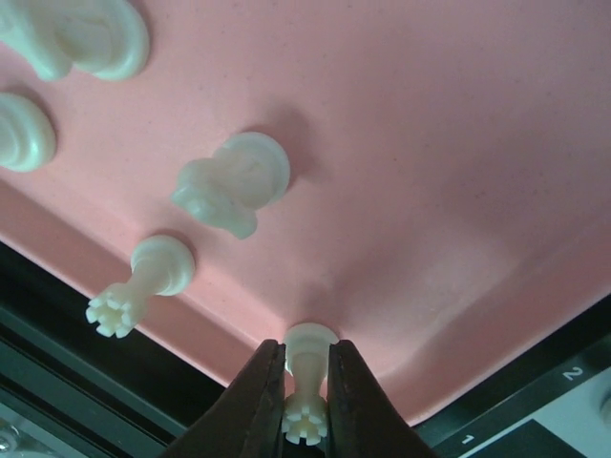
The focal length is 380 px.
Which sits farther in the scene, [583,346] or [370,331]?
[370,331]

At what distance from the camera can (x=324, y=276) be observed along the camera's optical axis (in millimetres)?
99

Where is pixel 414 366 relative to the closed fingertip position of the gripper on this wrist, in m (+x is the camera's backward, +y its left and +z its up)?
(-0.008, -0.029, -0.005)

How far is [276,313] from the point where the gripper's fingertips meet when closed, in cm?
1.8

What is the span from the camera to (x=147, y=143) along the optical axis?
0.305 ft

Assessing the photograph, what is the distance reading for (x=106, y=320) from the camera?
8.3 cm

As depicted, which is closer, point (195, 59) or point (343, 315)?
point (195, 59)

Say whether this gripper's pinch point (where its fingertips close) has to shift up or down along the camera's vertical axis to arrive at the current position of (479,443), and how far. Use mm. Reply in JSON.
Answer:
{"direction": "down", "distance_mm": 22}

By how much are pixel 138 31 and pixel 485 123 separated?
76mm

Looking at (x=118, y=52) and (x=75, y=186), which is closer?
(x=118, y=52)

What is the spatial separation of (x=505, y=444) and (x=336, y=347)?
0.175 ft

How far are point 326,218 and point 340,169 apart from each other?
0.51 inches

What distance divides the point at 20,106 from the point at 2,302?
8.5 cm

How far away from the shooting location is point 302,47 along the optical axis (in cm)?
7.7

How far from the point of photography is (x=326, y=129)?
0.08 metres

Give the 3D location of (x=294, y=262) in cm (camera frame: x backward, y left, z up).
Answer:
(-9.9, 0.3, -0.9)

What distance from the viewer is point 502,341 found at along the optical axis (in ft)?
0.29

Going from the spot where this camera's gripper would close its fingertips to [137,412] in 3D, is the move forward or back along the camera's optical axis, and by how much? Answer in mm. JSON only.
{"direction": "forward", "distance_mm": 52}

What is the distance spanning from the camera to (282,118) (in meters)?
0.08

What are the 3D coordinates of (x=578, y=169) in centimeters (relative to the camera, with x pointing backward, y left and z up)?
(-7.6, -5.6, 1.2)

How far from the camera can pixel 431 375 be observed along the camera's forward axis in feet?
0.33

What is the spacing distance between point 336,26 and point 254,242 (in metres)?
0.05

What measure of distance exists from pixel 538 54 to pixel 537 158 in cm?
2.0

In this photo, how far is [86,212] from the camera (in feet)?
0.35

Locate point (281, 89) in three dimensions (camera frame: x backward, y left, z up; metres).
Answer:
(-0.082, 0.005, 0.030)
